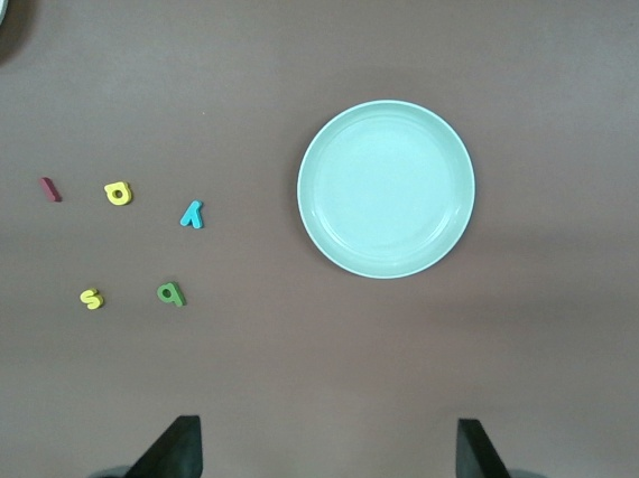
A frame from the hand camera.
the blue plate located at (387,185) broader than 0.26m
Return JSON. Answer: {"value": false}
depth of the blue plate located at (387,185)
(Unit: meters) No need to be exact. Return JSON. Answer: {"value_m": 0.50}
